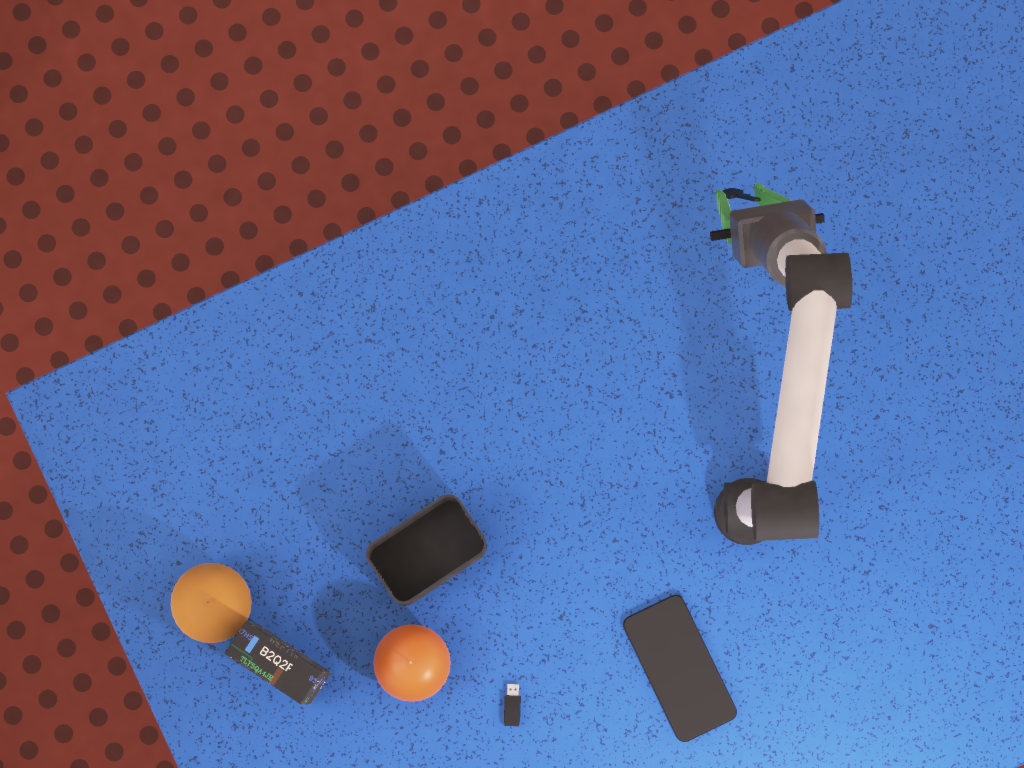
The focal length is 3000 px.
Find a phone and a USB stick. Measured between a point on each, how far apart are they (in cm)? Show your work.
Phone: pixel (680, 668), depth ≈ 310.4 cm
USB stick: pixel (512, 706), depth ≈ 310.0 cm
Offset in the image plane ≈ 17.8 cm
Depth offset = 310.4 - 310.0 = 0.4 cm
Distance = sqrt(offset in the image plane^2 + depth offset^2) = sqrt(17.8^2 + 0.4^2) = 17.8 cm
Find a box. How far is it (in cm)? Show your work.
Position in the image: (277, 663)
Edge pixels: (266, 680), (289, 645)
Size in pixels = sqrt((289 - 266)^2 + (680 - 645)^2) = 42 px
Actual size ≈ 4.1 cm
Depth = focal length * actual size / size in pixels = 3000 * 4.1 / 42 = 292.9 cm
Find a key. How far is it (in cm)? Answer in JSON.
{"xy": [739, 194], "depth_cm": 304.2}
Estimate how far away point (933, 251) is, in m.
3.158
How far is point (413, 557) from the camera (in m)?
3.121
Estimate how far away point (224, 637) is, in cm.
306.4
